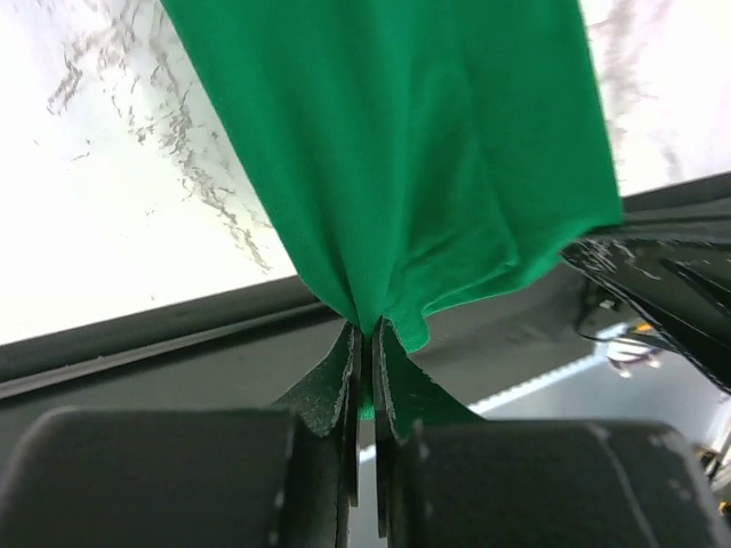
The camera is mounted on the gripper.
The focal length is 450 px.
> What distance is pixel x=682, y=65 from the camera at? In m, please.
0.300
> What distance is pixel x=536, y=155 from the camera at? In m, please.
0.174
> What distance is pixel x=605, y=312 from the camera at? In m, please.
0.374
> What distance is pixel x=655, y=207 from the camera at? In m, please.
0.358
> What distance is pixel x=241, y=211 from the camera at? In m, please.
0.210
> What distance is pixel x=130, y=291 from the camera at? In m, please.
0.203
